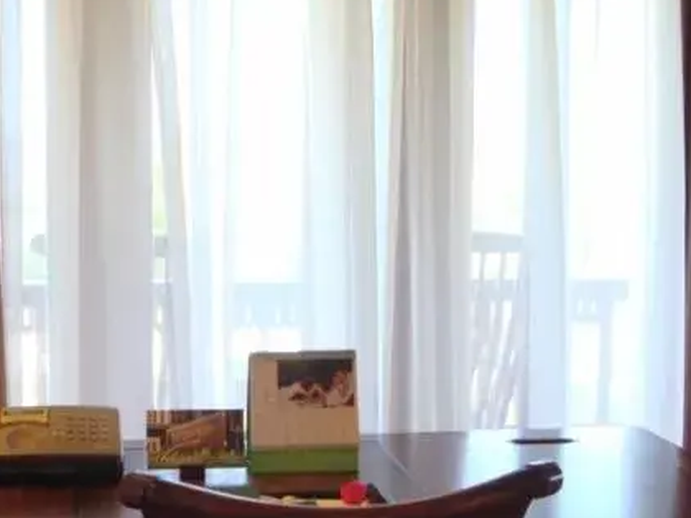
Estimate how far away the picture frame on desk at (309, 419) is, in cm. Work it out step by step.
Endpoints: (303, 350), (302, 474)
True size ≈ 19.9 cm
Apparent size = √((303 − 302)² + (474 − 350)²) = 124 px
Focal length ≈ 1470 px
Distance = focal length × true size / apparent size = 1470 × 19.9 / 124 = 235.9 cm
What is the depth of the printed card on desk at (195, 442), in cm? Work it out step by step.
Endpoints: (146, 439), (245, 438)
True size ≈ 16.1 cm
Apparent size = √((245 − 146)² + (439 − 438)²) = 99 px
Distance = focal length × true size / apparent size = 1470 × 16.1 / 99 = 239.1 cm
